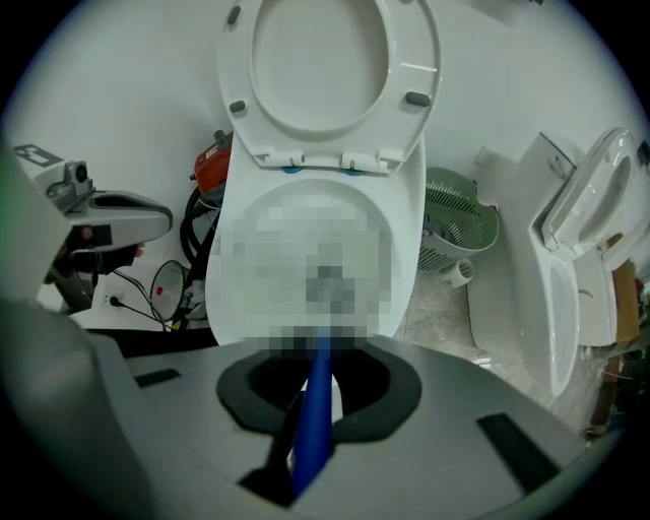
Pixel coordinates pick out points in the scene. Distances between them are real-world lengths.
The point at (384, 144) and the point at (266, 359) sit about 13.1 in from each other.
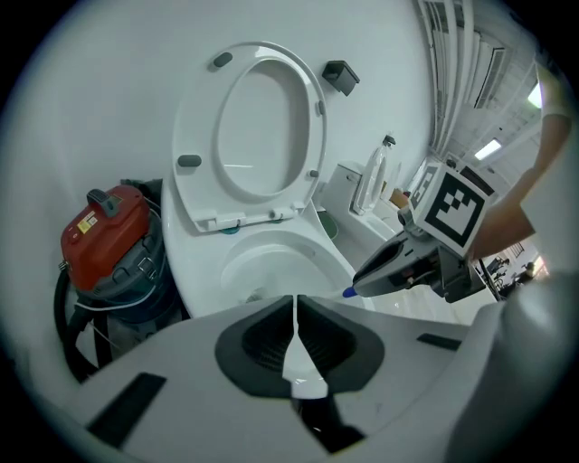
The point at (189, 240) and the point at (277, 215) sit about 8.8 in from each other.
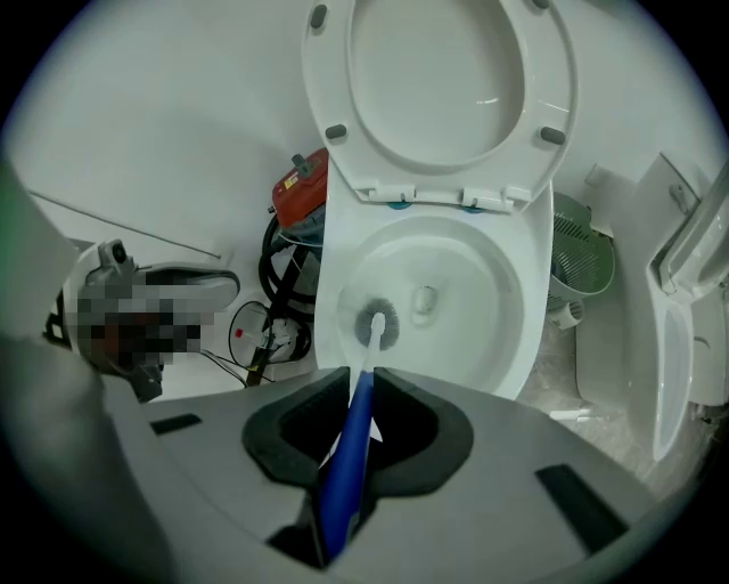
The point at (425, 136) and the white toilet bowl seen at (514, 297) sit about 11.7 in from each other.
